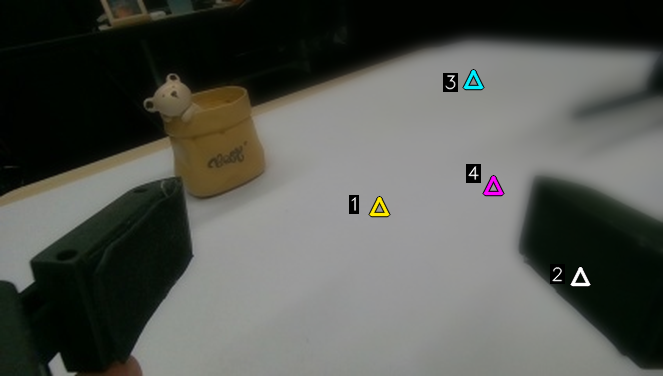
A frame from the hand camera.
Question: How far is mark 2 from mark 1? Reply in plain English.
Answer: Around 18.9 centimetres.

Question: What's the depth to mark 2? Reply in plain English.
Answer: It's roughly 7.6 centimetres from the lens.

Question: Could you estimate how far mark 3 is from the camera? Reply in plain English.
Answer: 48.0 centimetres.

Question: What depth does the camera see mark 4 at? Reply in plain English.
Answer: It's roughly 26.5 centimetres from the lens.

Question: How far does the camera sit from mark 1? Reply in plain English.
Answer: 26.4 centimetres or so.

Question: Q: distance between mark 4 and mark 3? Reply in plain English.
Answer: Close to 27.3 centimetres.

